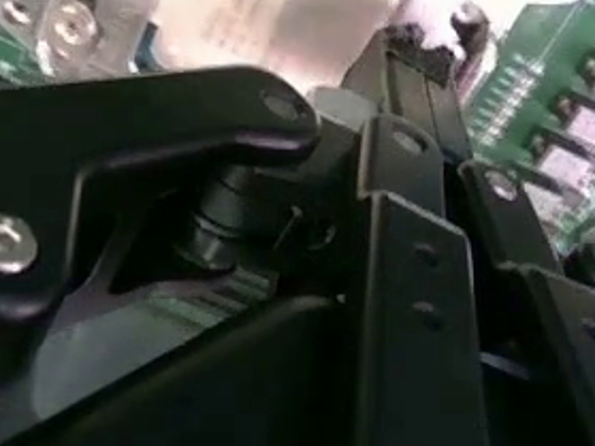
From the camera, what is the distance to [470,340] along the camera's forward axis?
83 mm

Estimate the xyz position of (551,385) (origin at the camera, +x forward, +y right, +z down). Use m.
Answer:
(0.087, 0.026, 0.016)

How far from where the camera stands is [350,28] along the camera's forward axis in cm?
16.1

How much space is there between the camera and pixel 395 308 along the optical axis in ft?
0.270

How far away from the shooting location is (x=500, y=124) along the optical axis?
0.588 ft

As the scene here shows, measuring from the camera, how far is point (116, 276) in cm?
10.6

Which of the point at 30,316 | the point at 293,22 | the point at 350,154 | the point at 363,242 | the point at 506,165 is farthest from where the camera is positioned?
the point at 506,165

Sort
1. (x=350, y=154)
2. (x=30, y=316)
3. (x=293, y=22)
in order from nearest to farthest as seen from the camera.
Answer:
(x=30, y=316) < (x=350, y=154) < (x=293, y=22)

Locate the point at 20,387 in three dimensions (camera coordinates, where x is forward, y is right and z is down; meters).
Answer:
(0.076, -0.024, 0.014)

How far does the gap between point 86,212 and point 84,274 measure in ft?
0.043

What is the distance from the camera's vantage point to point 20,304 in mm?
71

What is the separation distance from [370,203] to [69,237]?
0.117 ft

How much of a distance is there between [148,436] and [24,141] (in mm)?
33

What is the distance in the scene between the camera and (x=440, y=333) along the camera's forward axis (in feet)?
0.268

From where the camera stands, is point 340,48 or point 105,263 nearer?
point 105,263

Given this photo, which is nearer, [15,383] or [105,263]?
[15,383]

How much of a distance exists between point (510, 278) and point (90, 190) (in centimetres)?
4.9

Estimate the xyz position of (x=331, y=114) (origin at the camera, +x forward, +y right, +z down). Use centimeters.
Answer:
(12.8, 0.5, -1.7)

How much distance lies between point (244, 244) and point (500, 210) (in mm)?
36

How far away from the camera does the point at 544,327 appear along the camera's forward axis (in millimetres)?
92

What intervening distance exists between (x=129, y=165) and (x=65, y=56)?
0.091 meters

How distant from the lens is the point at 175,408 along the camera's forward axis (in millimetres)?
72

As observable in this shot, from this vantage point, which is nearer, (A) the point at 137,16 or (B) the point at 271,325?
(B) the point at 271,325
